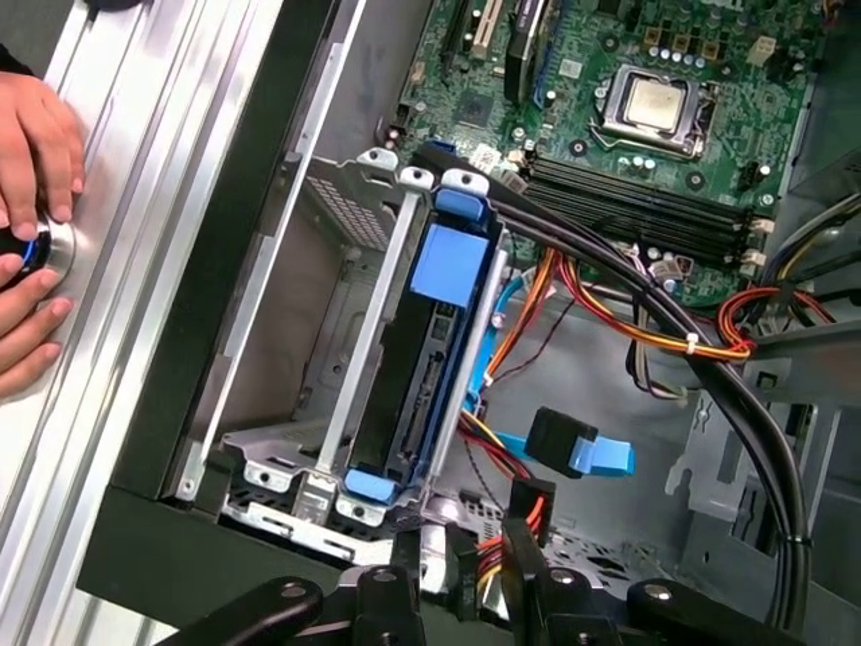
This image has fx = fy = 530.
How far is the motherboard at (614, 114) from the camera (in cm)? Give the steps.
Actual size ≈ 25.0 cm
Edge pixels: (414, 58), (786, 163)
Size in pixels = √((786 - 414)² + (163 - 58)²) = 387 px
Depth = focal length · actual size / size in pixels = 530 · 25.0 / 387 = 34.2 cm
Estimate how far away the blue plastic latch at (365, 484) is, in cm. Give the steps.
Actual size ≈ 1.8 cm
Edge pixels: (345, 478), (393, 494)
Size in pixels = √((393 - 345)² + (494 - 478)²) = 51 px
Depth = focal length · actual size / size in pixels = 530 · 1.8 / 51 = 18.7 cm
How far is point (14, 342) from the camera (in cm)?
35.4
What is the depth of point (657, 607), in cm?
9.6
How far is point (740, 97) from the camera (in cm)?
33.9
